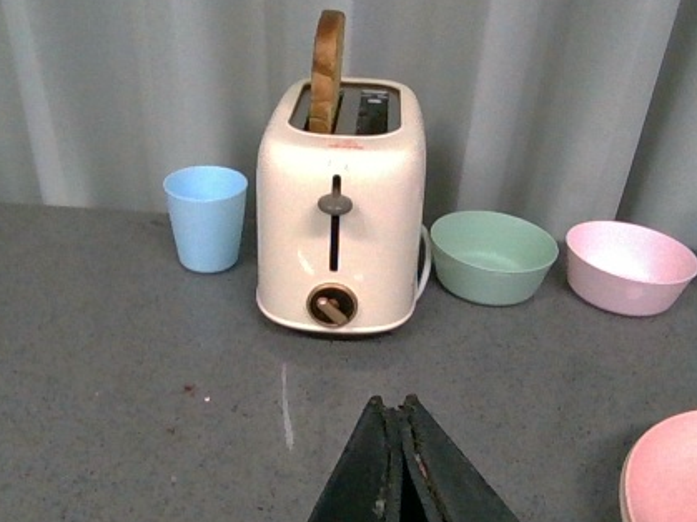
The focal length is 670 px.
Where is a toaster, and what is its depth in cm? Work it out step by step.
Position in the image: (341, 192)
Endpoints: (257, 206), (421, 206)
Span in the image = 421 - 257 = 164 px
Physical span ≈ 12.4 cm
Depth = focal length · physical span / span in the image = 670 · 12.4 / 164 = 50.7 cm
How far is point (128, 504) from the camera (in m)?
0.40
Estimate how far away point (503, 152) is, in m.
0.69
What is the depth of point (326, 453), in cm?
44.7
